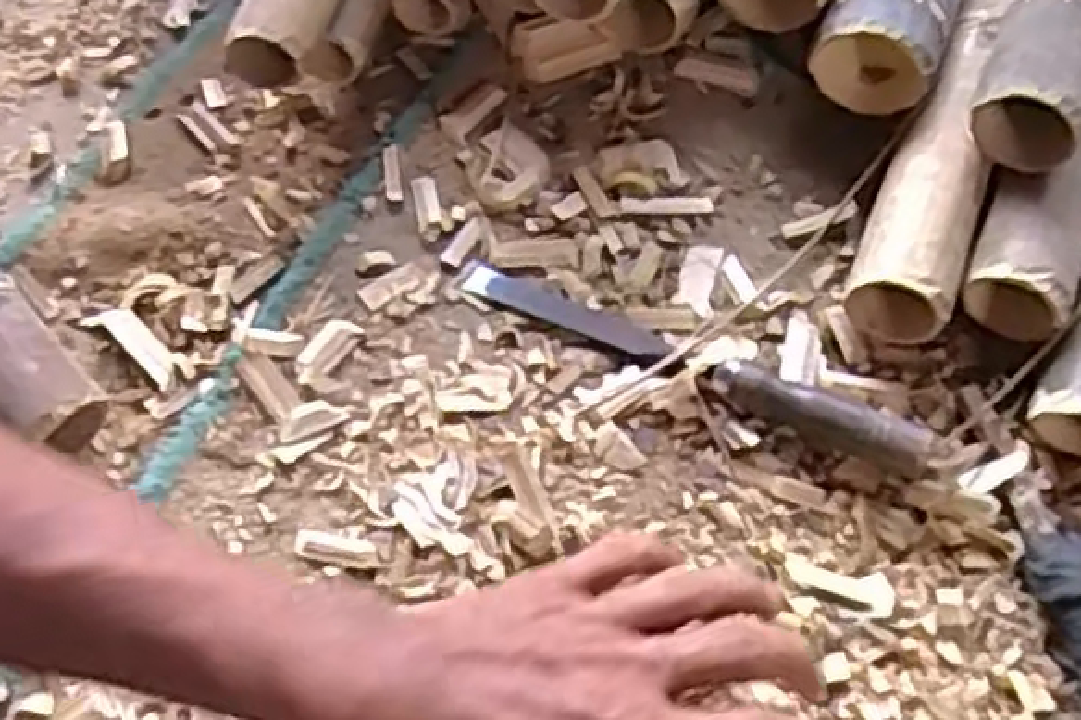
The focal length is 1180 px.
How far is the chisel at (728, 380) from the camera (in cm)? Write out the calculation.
Opposite edges: (460, 282), (942, 464)
True span: about 26.9 cm
Apparent span = sqrt((942 - 460)^2 + (464 - 282)^2) = 515 px
Distance = focal length * true span / apparent span = 1180 * 26.9 / 515 = 61.6 cm
